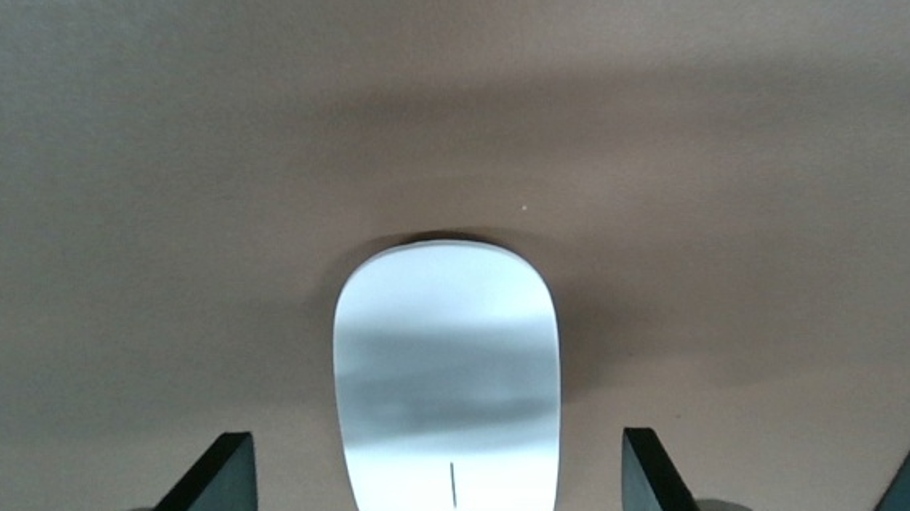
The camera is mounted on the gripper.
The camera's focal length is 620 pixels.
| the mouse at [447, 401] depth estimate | 6 inches |
